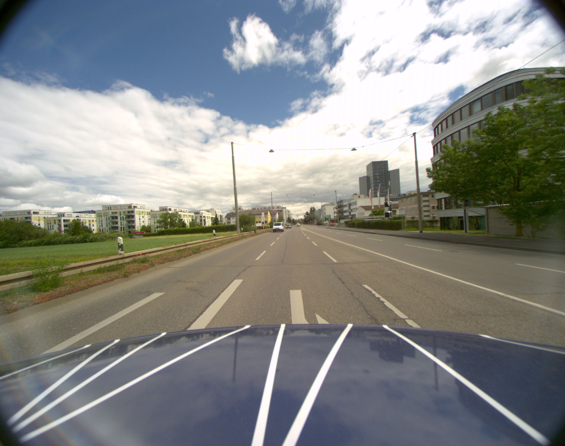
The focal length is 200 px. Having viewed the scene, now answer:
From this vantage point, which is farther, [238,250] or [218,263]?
[238,250]

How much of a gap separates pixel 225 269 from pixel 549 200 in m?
18.4

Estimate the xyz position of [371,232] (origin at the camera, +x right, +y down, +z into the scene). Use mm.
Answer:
(11750, 953, 26598)

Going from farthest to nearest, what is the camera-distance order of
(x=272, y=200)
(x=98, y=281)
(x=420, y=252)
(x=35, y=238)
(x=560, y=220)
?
(x=35, y=238)
(x=272, y=200)
(x=560, y=220)
(x=420, y=252)
(x=98, y=281)

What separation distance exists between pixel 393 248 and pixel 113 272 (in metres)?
13.4

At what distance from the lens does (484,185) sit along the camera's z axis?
43.6ft

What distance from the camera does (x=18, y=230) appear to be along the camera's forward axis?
6579 cm

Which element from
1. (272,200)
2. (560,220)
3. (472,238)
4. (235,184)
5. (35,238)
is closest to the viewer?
(560,220)

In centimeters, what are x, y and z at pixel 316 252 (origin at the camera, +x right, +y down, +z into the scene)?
(180, 153, 1094)

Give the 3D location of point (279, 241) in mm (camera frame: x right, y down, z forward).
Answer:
(-406, 1542, 19209)

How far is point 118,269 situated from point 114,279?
1.00 metres

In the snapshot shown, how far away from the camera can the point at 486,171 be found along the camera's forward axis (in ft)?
43.4

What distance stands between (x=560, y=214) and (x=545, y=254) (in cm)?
472

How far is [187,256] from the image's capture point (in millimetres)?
9473

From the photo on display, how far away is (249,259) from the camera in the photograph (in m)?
9.58

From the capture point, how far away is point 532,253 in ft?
28.6

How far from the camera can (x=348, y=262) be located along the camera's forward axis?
828 cm

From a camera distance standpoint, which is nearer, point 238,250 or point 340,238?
point 238,250

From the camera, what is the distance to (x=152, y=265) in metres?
7.48

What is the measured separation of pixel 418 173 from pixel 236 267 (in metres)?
20.5

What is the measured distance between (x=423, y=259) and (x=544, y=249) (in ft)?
19.5

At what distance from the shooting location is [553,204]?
11018 mm

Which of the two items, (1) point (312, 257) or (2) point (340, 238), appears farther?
(2) point (340, 238)
